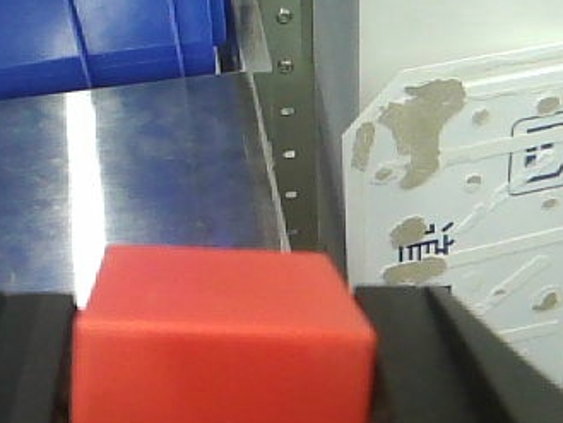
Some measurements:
[request] How far does the camera sit from the small bright red cube block at x=221, y=394?
A. 4.6 centimetres B. 6.5 centimetres C. 9.1 centimetres
[reply] C
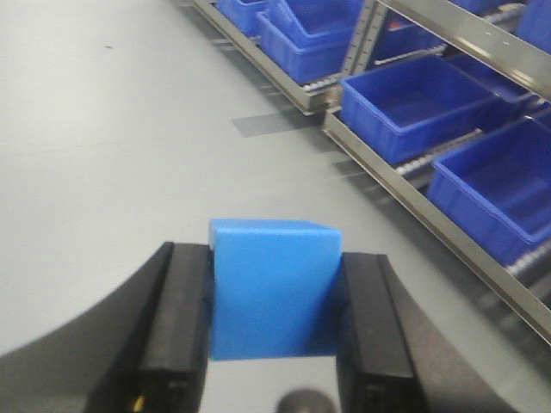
[request] How far does the camera sit from the blue block at x=273, y=284?
A. 19.9 centimetres B. 34.2 centimetres C. 58.6 centimetres D. 11.6 centimetres
[reply] D
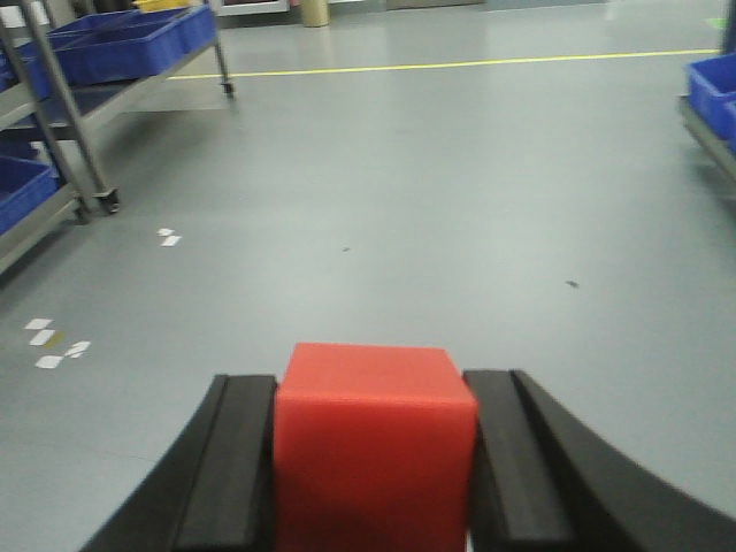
[request] How far does the camera sit from the spot at x=286, y=426?
A. 9.7 centimetres B. 21.1 centimetres C. 45.9 centimetres
[reply] A
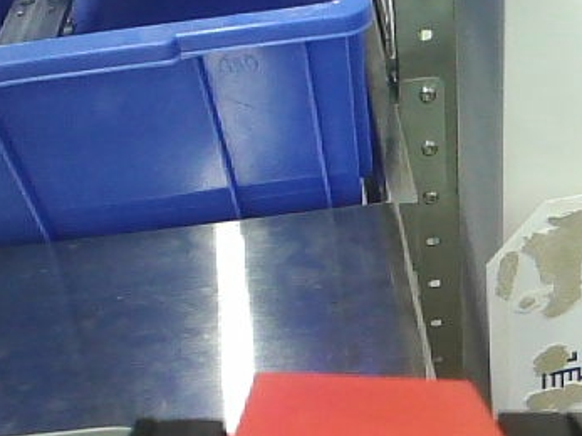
[request] How far does the camera sit from the blue bin at x=106, y=59?
A. 30.2 centimetres B. 49.3 centimetres
[reply] B
